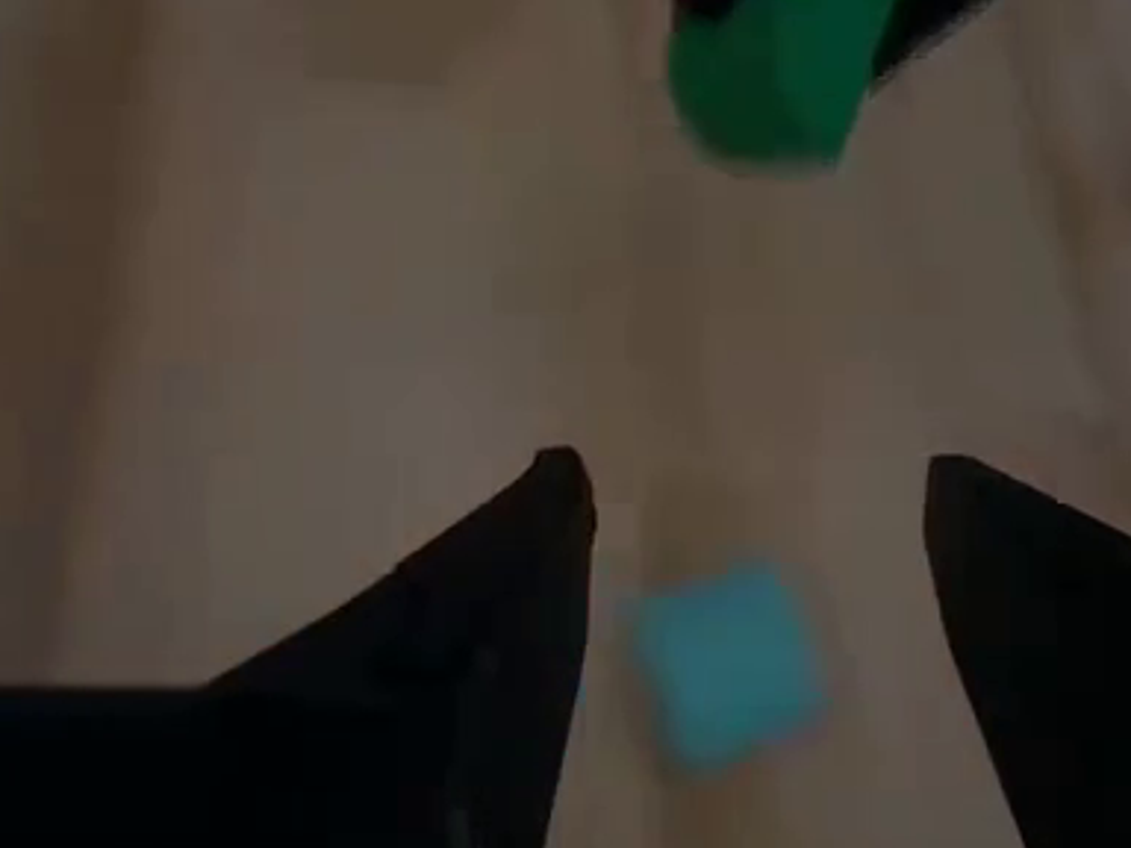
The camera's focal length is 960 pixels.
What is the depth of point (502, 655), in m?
0.067
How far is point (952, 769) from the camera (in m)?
0.206
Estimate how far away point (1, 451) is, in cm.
17.5
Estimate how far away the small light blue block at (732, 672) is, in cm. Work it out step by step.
True size ≈ 3.5 cm
Edges: (703, 580), (755, 746)
Apparent size = √((755 − 703)² + (746 − 580)²) = 174 px
Depth = focal length × true size / apparent size = 960 × 3.5 / 174 = 19.3 cm
